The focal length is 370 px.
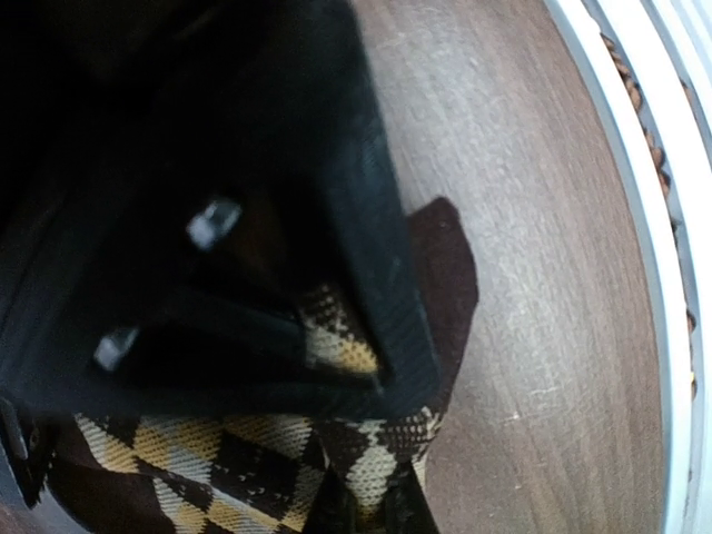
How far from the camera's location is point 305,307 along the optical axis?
6.9 cm

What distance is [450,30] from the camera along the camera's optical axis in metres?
0.094

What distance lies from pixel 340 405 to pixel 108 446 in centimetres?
8.3

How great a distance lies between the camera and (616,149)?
95mm

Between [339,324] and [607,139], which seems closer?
[339,324]

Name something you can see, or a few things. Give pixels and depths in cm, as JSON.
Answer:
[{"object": "socks", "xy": [228, 468], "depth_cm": 9.6}]

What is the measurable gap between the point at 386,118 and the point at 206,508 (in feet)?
0.453

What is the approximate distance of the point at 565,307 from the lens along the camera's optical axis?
10.0cm

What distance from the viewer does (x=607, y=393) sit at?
0.102 meters

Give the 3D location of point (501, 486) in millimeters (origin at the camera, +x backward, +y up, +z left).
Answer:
(-106, -69, -45)

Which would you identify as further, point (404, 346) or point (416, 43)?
point (416, 43)

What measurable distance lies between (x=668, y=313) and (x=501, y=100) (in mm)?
89

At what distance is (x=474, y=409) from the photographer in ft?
0.341

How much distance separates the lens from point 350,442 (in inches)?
3.01

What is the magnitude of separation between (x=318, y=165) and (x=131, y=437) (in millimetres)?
103

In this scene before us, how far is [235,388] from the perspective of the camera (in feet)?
0.192

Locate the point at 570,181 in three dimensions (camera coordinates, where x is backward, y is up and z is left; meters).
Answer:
(-0.097, 0.028, -0.060)
